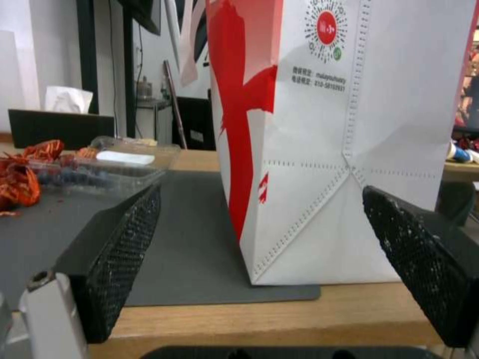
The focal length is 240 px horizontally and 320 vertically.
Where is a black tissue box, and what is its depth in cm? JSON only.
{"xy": [60, 127], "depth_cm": 66.3}
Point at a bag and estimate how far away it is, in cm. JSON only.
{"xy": [320, 150], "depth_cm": 22.4}
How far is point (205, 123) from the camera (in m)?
2.523
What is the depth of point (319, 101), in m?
0.216
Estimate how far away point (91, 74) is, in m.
0.868
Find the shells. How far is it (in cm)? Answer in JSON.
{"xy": [20, 177], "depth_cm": 39.1}
